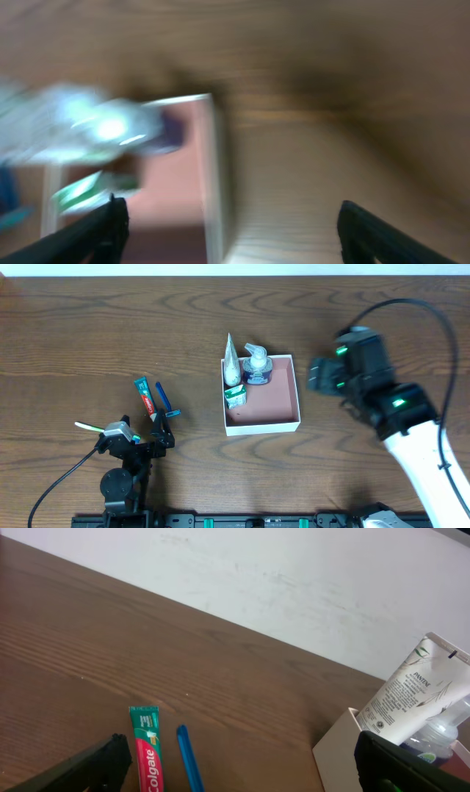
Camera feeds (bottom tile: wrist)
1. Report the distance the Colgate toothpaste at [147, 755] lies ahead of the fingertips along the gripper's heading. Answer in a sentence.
The Colgate toothpaste at [147, 755] lies ahead of the gripper tips, along the gripper axis, by 9.6 centimeters.
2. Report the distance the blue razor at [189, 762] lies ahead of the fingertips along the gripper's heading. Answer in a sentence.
The blue razor at [189, 762] lies ahead of the gripper tips, along the gripper axis, by 11.0 centimeters.
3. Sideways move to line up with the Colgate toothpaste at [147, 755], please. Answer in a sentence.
The lateral move that lines the hand up with the Colgate toothpaste at [147, 755] is 8.8 centimeters to the left.
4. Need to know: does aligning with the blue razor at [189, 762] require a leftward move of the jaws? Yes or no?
yes
